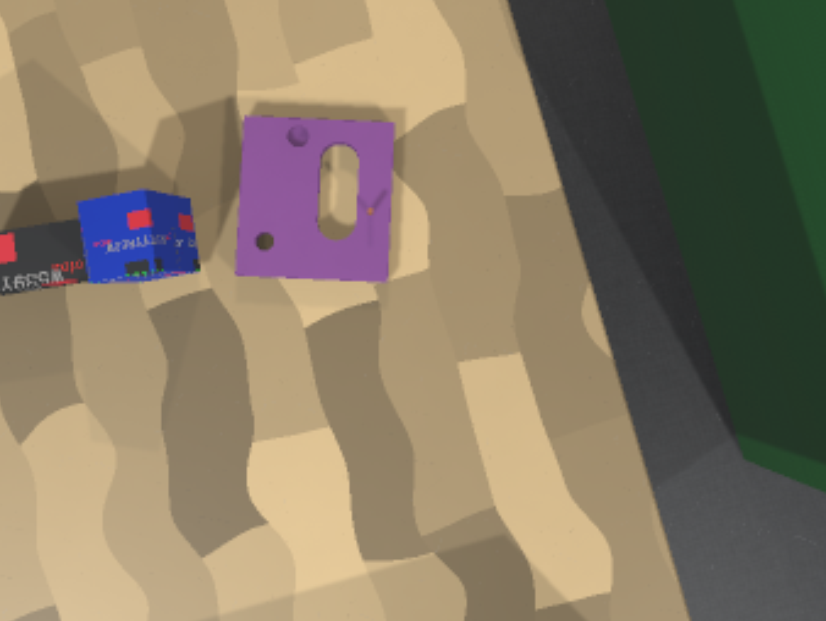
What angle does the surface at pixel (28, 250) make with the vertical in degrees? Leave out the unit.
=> 90
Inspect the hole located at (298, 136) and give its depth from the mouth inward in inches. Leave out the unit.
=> 0.2
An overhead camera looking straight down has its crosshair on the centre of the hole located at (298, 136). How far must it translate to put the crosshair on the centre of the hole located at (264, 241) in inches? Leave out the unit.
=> 3.2
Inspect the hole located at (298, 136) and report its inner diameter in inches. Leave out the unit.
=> 0.6
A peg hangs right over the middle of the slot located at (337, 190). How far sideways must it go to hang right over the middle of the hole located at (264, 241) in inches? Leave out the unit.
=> 2.6
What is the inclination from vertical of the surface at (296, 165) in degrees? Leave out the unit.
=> 90
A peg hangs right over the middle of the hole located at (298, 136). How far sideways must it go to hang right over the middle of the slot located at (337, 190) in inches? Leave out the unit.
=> 2.0
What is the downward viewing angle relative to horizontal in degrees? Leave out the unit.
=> 88
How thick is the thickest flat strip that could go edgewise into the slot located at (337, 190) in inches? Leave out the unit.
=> 1.1
